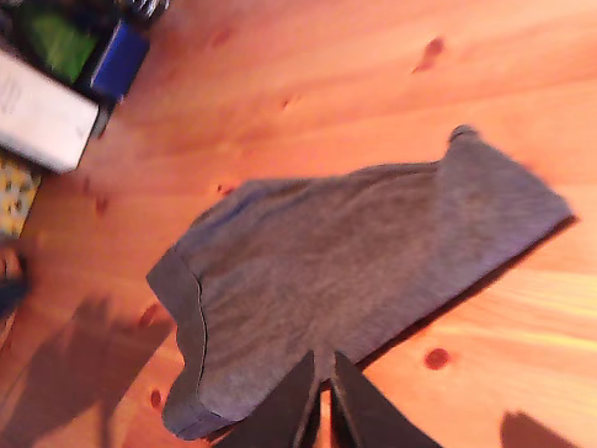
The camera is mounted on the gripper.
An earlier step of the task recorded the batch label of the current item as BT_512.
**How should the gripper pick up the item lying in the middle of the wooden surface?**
It should pinch a raised fold or edge of the fabric gently and lift it slowly.

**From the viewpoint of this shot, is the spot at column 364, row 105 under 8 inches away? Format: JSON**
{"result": false}

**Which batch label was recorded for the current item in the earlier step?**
BT_512

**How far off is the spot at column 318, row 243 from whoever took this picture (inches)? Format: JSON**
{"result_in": 14.9}

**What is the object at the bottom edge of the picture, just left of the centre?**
Dark gripper fingers

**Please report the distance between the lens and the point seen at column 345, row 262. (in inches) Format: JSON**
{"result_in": 13.9}

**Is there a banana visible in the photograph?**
No, there is not.

